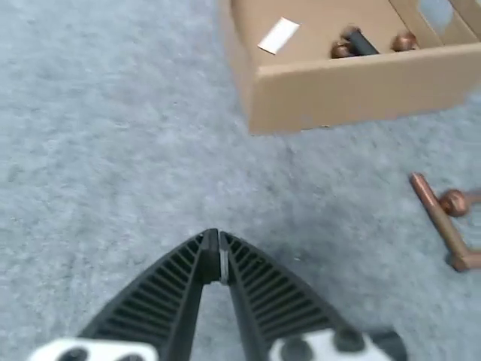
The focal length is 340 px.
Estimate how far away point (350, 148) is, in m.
0.27
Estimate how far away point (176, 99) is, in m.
0.29
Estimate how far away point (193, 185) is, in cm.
24.9
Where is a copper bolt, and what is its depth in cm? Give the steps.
Position in the image: (456, 202)
Edge pixels: (460, 190), (460, 216)
Apparent span = 216 - 190 = 26 px
True span ≈ 1.8 cm
Depth = focal length * true span / apparent span = 340 * 1.8 / 26 = 23.5 cm
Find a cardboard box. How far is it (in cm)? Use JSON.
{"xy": [296, 89], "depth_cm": 23.2}
